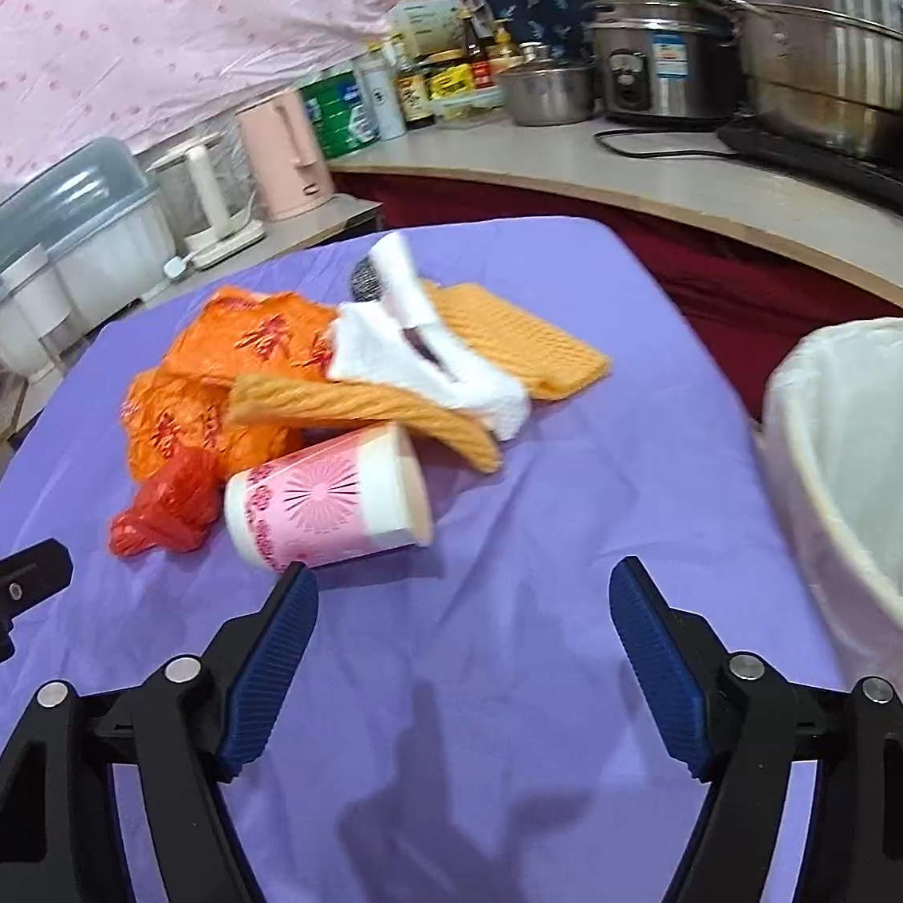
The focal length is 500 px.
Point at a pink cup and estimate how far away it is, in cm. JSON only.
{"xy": [325, 502], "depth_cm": 19.3}
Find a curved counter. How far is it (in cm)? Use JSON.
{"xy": [739, 178], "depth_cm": 43.0}
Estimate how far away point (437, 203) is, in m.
0.699
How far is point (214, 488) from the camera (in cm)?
25.4
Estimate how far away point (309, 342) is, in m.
0.273
